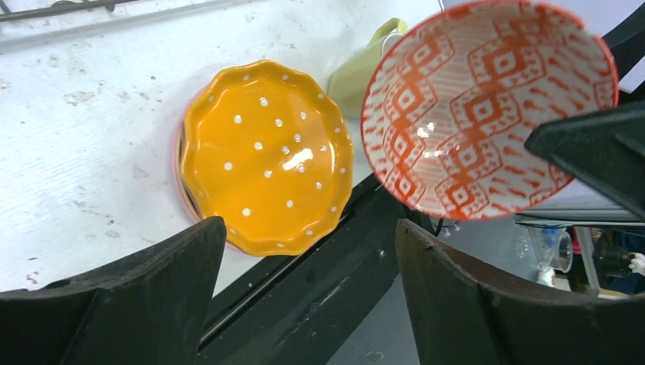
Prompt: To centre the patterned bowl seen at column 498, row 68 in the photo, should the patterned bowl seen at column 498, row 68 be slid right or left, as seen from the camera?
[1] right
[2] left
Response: 2

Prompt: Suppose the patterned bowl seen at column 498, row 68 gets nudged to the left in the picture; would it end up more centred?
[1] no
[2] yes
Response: 2

